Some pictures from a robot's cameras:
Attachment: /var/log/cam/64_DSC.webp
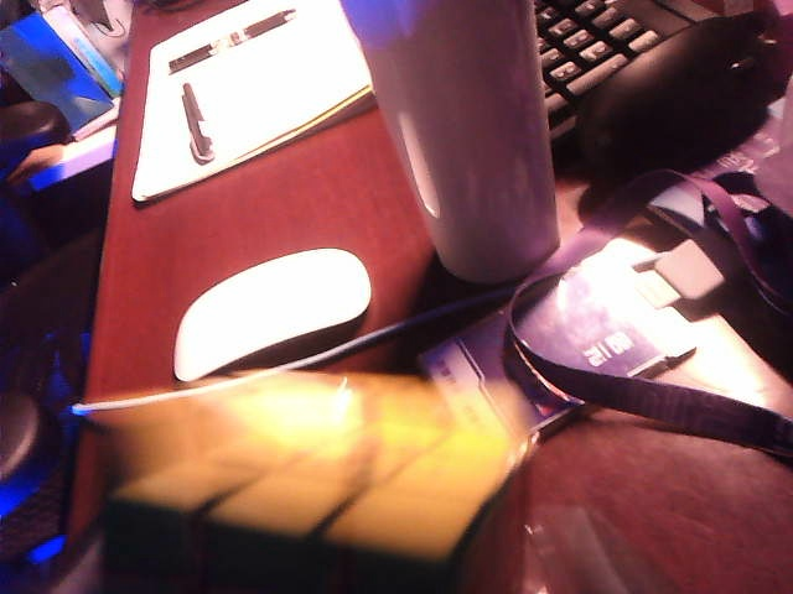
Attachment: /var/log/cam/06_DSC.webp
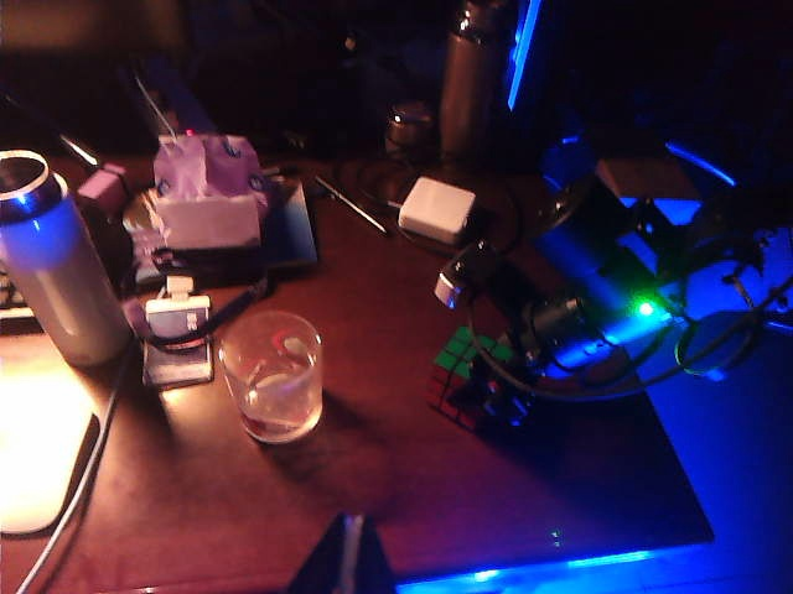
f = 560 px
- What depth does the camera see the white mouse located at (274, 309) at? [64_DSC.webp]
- Around 30.0 cm
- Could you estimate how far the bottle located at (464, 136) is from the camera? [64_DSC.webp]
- Around 21.5 cm
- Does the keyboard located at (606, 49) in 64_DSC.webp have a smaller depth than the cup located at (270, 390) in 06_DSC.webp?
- Yes
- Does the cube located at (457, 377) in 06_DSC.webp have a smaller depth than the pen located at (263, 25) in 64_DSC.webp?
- Yes
